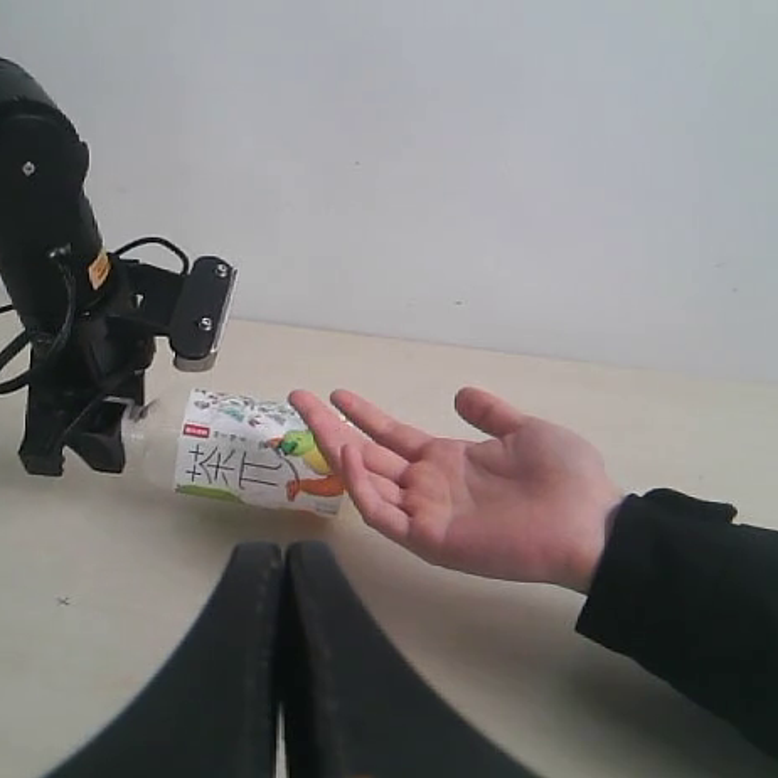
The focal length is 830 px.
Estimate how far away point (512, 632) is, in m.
0.475
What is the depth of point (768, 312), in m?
0.653
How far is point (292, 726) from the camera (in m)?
0.101
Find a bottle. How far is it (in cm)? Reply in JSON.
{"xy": [211, 445], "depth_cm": 50.2}
